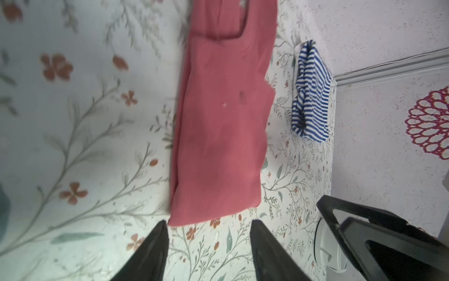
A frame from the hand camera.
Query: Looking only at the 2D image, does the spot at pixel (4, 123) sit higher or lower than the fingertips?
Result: Higher
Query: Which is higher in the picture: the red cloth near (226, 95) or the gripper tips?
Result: The red cloth near (226, 95)
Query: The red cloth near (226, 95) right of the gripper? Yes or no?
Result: Yes
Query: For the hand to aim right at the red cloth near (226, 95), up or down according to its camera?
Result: up
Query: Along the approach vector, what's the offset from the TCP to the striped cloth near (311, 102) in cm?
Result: 25.1
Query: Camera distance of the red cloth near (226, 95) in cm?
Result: 16.1
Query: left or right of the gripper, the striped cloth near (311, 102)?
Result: right
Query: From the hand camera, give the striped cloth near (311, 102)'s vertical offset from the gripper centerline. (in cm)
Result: up 0.7
